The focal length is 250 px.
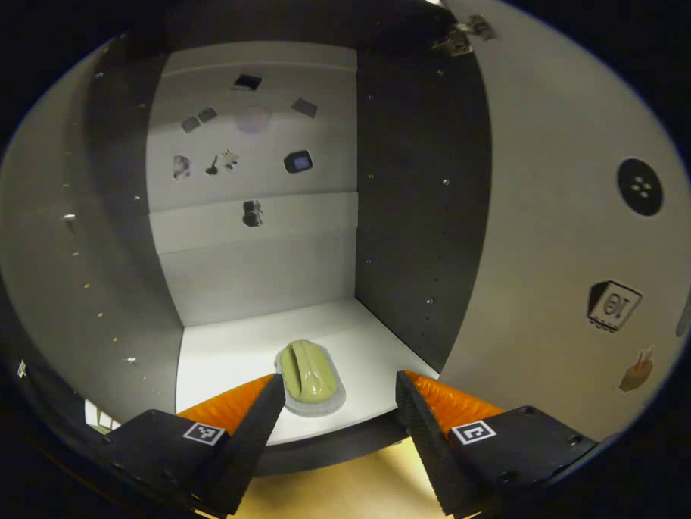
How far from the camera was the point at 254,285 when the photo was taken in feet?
1.365

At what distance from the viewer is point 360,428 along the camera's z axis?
219mm

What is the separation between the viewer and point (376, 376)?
299 millimetres

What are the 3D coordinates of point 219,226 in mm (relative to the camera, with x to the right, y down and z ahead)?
(-205, -62, 355)

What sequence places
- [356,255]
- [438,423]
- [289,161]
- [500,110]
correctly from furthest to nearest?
1. [356,255]
2. [289,161]
3. [500,110]
4. [438,423]

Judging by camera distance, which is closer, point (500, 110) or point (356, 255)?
point (500, 110)

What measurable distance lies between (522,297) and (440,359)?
0.170 meters

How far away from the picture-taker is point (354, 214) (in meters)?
0.457

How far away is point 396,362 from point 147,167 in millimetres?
533

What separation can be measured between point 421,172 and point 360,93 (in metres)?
0.254

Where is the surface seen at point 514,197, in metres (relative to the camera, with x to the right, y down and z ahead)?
(0.146, -0.061, 0.167)

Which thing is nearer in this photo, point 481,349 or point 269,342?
point 481,349

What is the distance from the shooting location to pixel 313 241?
44.1 centimetres

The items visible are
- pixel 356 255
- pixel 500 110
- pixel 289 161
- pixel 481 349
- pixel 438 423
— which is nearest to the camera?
pixel 438 423

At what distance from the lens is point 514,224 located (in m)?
0.172

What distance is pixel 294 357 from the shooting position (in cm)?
29.2

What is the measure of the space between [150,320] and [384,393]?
33.2cm

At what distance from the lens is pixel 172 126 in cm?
26.7

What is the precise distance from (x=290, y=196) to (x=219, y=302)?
252mm

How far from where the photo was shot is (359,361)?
33.0 centimetres

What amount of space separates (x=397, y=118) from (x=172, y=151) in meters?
0.362

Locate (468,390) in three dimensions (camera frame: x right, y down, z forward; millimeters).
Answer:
(150, 178, 224)

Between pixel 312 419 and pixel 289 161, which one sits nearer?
pixel 312 419
